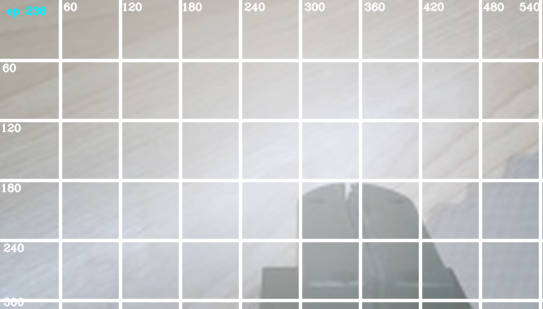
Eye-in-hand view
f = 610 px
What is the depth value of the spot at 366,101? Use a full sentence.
The picture puts the spot at 366,101 at a depth of 159 mm.
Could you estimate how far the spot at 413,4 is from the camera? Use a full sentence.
The picture puts the spot at 413,4 at a depth of 177 mm.
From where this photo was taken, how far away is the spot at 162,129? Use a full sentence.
Along the camera's viewing axis, the spot at 162,129 is 147 mm out.
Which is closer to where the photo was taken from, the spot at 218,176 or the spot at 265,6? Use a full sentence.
Between the spot at 218,176 and the spot at 265,6, the one more in the foreground is the spot at 218,176.
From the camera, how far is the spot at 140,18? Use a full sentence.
From the lens, the spot at 140,18 is about 162 mm away.
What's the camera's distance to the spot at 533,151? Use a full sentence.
By my estimate, the spot at 533,151 is 158 mm from the camera.
